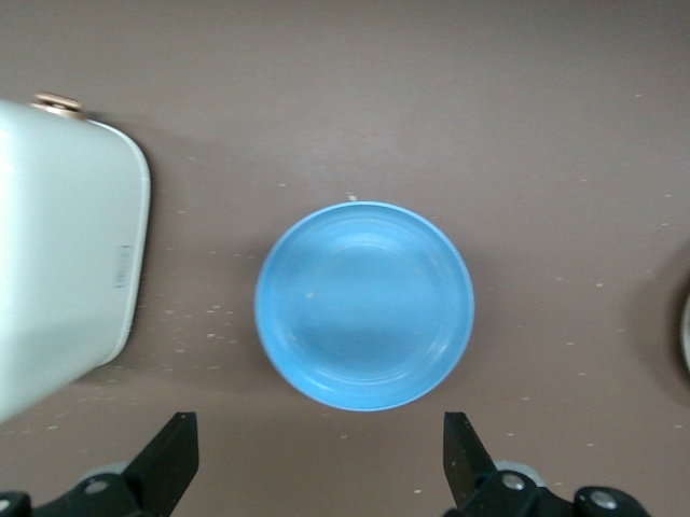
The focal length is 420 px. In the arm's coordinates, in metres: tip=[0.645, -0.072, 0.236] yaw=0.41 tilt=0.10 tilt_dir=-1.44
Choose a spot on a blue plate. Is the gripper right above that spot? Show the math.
Blue plate: at (364, 301)
Spot straight below the gripper: (344, 283)
Gap right in the image ≈ 0.019 m
Gap up in the image ≈ -0.017 m
Image right, in the arm's axes = (cos(yaw), sin(yaw)) = (cos(0.41), sin(0.41)) = (0.917, 0.399)
Image up, in the arm's axes = (-sin(yaw), cos(yaw)) = (-0.399, 0.917)
Move = gap right × image right + gap up × image up = 0.019 × (0.917, 0.399) + (-0.017) × (-0.399, 0.917) = (0.024, -0.008) m
Target = tip + move = (0.645, -0.072) + (0.024, -0.008) = (0.669, -0.080) m
Length of the move = √(0.024² + (-0.008)²) = 0.025 m
Lined up (within 0.02 m)? 0.025 ≥ 0.02, so no
